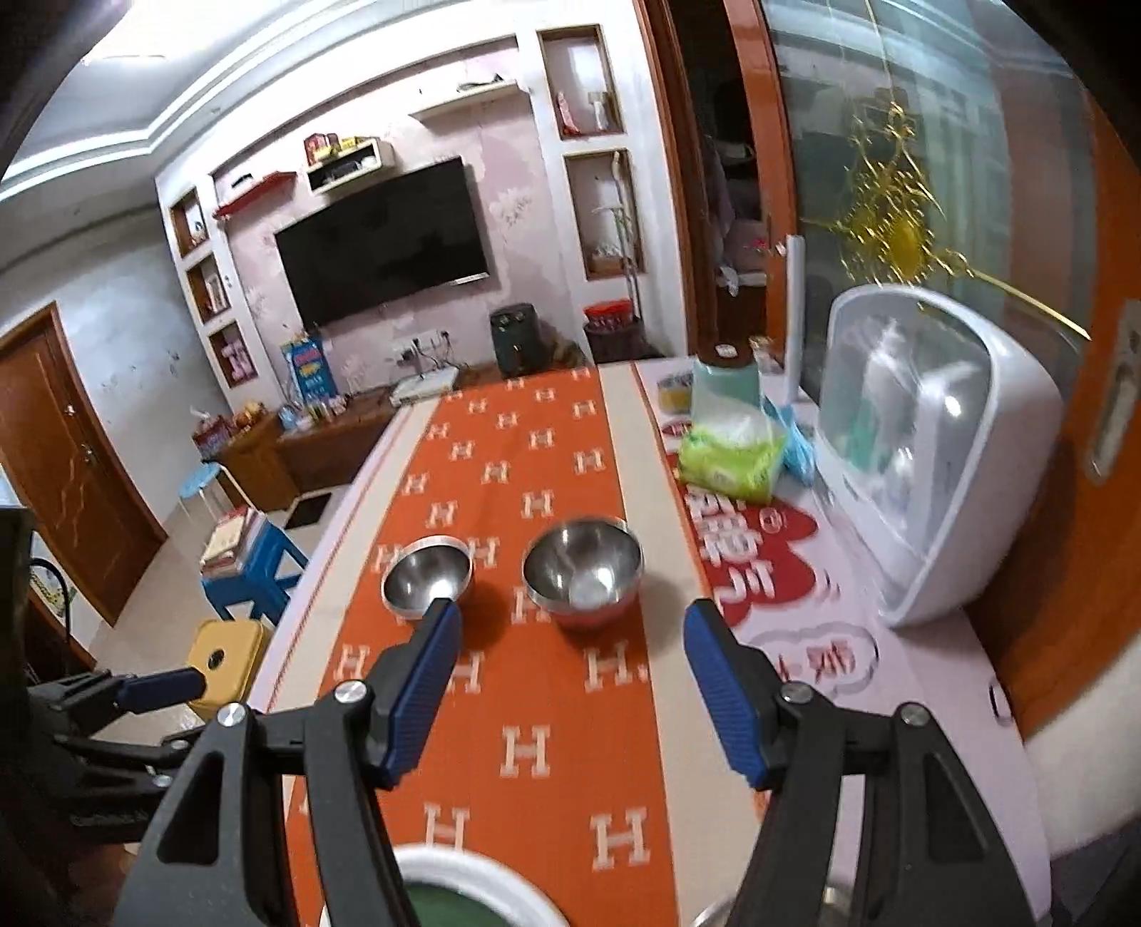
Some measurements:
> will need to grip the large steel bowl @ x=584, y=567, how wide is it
0.118 meters
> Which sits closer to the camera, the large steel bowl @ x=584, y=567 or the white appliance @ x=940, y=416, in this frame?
The white appliance
